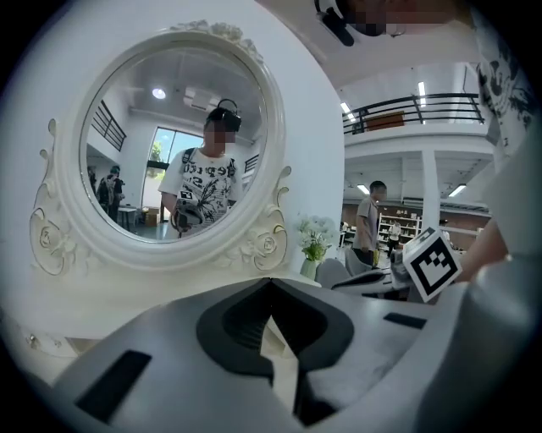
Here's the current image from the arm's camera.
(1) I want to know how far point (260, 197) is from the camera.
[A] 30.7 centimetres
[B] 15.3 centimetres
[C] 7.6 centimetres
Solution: [A]
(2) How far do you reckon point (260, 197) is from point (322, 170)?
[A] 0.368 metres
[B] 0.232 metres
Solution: [A]
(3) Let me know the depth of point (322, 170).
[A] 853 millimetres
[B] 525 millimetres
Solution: [B]
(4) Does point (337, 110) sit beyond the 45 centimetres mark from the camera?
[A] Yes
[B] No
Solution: [A]
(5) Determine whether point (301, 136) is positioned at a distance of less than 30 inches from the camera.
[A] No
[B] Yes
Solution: [B]
